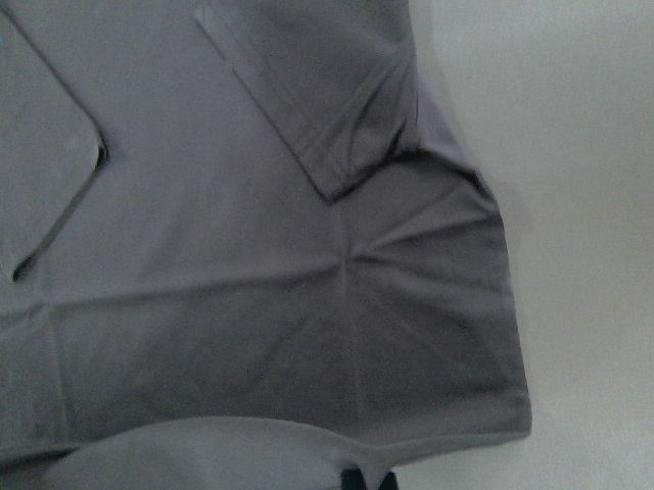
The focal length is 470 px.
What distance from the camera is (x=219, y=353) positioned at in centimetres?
35.4

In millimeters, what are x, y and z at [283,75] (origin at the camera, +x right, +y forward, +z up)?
(-31, 333, 119)

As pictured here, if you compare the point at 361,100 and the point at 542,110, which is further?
the point at 361,100

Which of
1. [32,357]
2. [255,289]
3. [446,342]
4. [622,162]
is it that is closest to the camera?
[622,162]

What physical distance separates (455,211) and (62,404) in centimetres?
35.1

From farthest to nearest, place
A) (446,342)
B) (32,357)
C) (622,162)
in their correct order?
(32,357) → (446,342) → (622,162)

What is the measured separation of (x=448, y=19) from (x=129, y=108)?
0.816 ft

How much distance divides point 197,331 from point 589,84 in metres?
0.31

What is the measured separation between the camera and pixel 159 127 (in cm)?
36.8

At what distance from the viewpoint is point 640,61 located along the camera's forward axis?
0.876 ft

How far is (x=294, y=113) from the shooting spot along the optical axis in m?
0.33

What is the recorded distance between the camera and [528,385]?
30.0 cm

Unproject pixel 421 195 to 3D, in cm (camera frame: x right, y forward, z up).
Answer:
(6.1, 31.0, 3.1)

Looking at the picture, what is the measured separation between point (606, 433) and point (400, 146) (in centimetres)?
21.9

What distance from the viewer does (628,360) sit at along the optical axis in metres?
0.28

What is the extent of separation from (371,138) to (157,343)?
22.5 cm

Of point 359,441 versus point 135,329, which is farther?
point 135,329

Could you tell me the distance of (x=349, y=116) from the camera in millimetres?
319

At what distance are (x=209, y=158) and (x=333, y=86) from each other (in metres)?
0.11

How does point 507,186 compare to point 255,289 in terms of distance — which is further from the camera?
point 255,289

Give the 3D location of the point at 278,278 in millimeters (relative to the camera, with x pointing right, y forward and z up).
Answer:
(-36, 341, -25)

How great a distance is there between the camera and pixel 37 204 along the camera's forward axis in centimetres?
40.0

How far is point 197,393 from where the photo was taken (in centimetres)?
36.0
